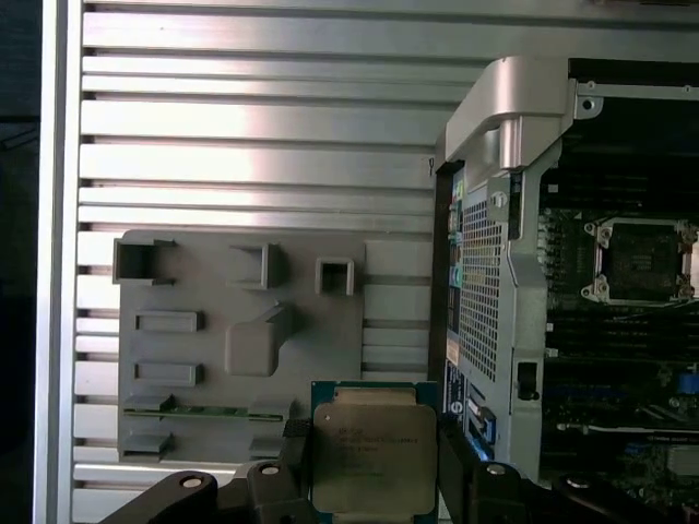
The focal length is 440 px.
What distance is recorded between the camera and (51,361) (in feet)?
1.306

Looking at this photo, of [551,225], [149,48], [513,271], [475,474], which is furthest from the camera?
[149,48]

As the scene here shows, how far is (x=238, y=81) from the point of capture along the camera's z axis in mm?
393

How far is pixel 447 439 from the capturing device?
137mm

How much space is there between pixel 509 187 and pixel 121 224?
1.106 feet

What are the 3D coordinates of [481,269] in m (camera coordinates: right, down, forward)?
(0.088, 0.002, 0.286)

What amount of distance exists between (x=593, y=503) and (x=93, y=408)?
16.70 inches

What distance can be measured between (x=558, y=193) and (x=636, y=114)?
12.1 cm

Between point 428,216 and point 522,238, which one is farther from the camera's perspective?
point 428,216

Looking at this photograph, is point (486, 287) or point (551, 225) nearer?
point (486, 287)

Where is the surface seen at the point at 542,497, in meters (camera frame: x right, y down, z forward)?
(0.049, 0.058, 0.107)

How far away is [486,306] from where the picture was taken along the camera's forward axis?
0.273 m

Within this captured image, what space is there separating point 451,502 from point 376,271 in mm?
276

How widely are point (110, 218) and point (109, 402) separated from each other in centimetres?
17.0

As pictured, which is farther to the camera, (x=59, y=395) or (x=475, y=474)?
(x=59, y=395)

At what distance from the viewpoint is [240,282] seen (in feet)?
1.159

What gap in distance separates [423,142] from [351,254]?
121 millimetres

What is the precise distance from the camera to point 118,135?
0.395m

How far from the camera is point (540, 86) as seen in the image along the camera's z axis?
220mm

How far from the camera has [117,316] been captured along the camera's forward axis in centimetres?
39.7

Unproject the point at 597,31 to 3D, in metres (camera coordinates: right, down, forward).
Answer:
(0.229, -0.215, 0.391)

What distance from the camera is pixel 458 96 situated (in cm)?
39.2

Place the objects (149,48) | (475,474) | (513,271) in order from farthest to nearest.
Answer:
(149,48) > (513,271) > (475,474)
